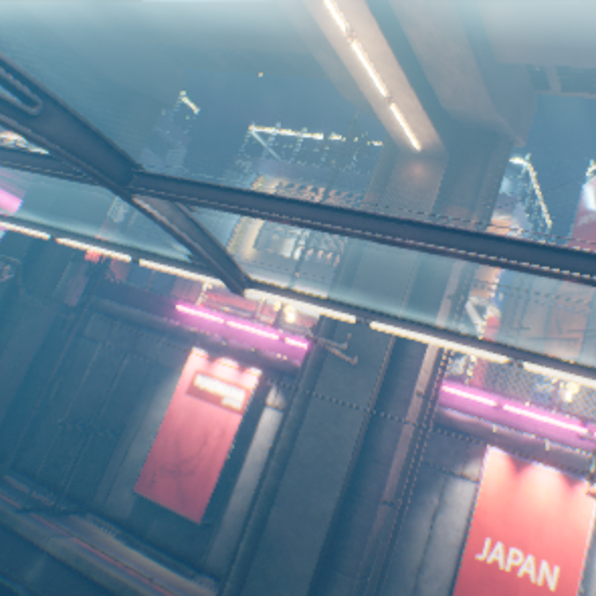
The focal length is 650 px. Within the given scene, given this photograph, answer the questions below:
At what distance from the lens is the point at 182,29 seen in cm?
1866

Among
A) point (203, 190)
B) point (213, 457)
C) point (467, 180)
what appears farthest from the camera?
point (213, 457)

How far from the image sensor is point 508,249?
19.0 feet

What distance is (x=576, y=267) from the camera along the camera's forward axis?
5450mm

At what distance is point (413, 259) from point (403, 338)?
6.56 feet

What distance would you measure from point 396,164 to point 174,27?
784cm

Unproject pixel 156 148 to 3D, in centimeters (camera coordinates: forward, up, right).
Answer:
(5049, 1190, -1076)

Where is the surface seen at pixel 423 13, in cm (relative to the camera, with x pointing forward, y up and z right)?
(1232, 586, 257)

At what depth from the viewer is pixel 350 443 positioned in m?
15.8

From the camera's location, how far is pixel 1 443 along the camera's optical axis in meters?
24.8

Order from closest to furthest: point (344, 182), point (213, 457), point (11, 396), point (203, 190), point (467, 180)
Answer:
point (203, 190), point (467, 180), point (213, 457), point (11, 396), point (344, 182)

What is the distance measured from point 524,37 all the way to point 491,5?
1.16 m

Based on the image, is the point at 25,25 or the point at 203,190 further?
the point at 25,25

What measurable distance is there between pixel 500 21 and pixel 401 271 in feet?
21.6

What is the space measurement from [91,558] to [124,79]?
49.1 ft

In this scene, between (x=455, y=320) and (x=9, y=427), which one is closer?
(x=455, y=320)

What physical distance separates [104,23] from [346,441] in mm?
14782

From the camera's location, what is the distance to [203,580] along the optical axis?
19.4 m

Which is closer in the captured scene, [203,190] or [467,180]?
[203,190]

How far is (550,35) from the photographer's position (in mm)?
12648

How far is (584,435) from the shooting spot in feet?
37.6

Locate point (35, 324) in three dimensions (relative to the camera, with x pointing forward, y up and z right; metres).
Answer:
(23.61, -0.65, -8.78)

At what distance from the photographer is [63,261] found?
78.1 ft
